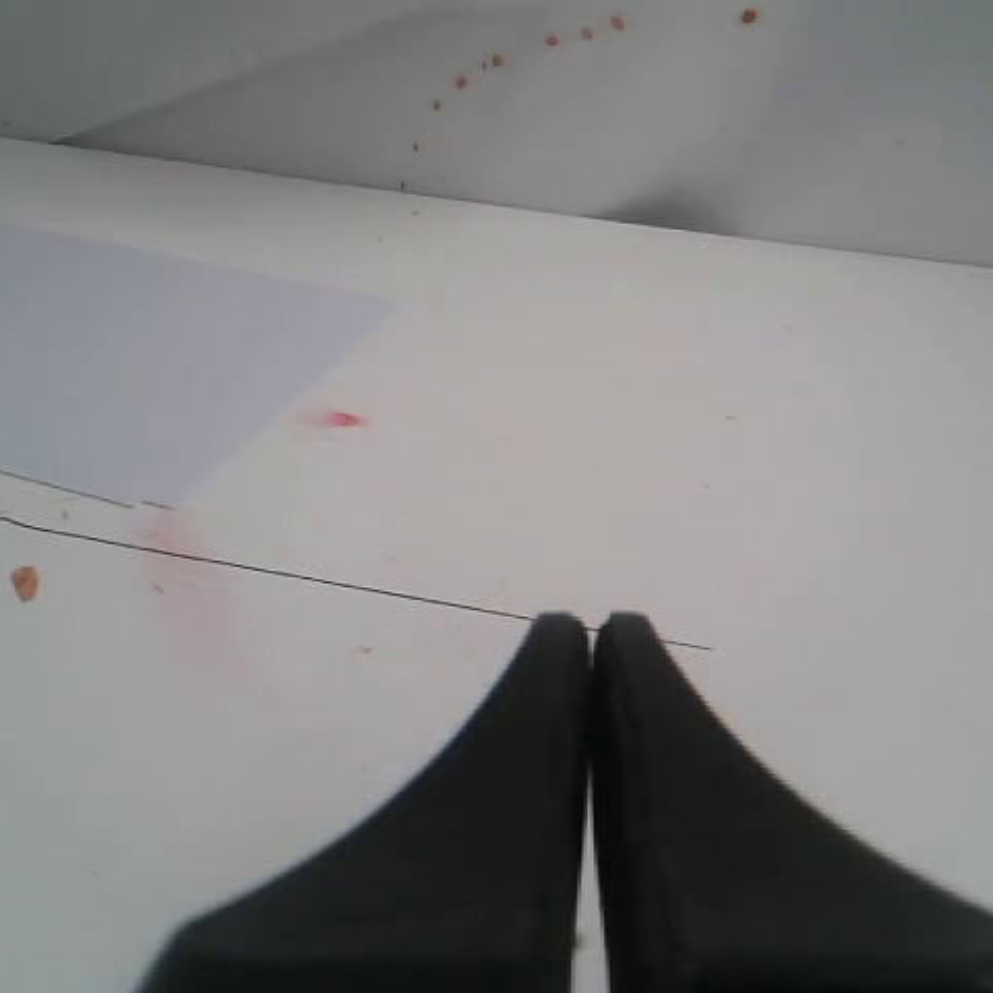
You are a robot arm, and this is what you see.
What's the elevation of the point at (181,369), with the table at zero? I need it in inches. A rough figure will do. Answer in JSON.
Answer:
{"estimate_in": 0}
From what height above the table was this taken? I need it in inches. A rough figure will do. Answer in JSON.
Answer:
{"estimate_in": 11}
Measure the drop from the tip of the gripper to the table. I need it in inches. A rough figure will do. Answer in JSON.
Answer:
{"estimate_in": 7}
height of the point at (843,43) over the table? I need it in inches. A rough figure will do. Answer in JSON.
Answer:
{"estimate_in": 5}
